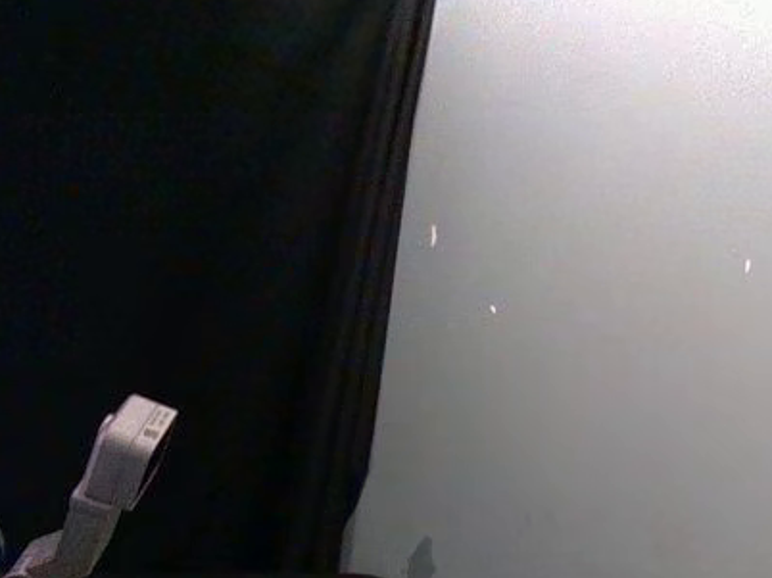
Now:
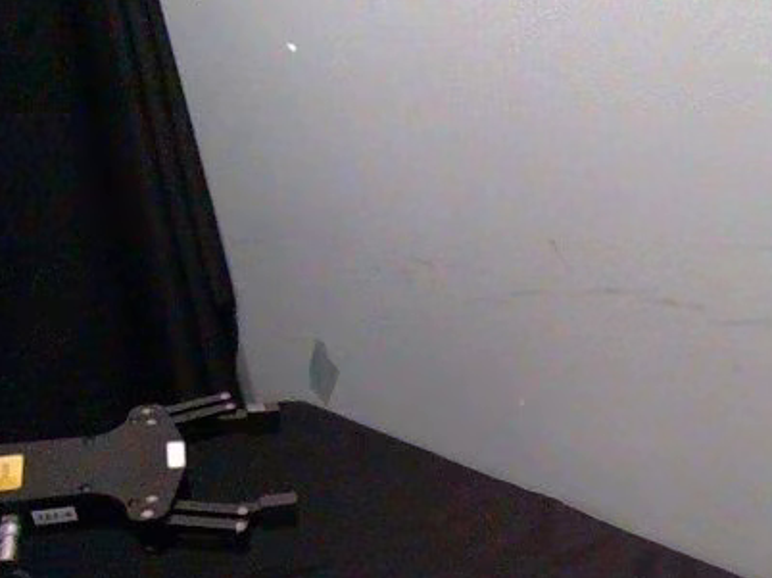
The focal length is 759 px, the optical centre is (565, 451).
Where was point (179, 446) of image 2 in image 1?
out of view
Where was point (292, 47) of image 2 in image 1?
[494, 307]
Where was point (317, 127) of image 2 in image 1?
[492, 373]
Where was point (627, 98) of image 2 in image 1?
[759, 462]
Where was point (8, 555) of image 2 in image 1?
out of view
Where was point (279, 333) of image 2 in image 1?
[395, 515]
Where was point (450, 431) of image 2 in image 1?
out of view
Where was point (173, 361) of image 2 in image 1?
[296, 508]
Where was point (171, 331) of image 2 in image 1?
[305, 483]
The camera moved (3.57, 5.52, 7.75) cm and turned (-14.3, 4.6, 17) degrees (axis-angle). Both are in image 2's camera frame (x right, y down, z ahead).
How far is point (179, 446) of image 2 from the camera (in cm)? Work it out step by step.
Match in image 1: out of view, so can't triangulate
Depth by eye ≈ 39.1 cm
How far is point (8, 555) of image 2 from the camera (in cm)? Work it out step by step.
Match in image 1: out of view, so can't triangulate
Depth by eye ≈ 33.4 cm
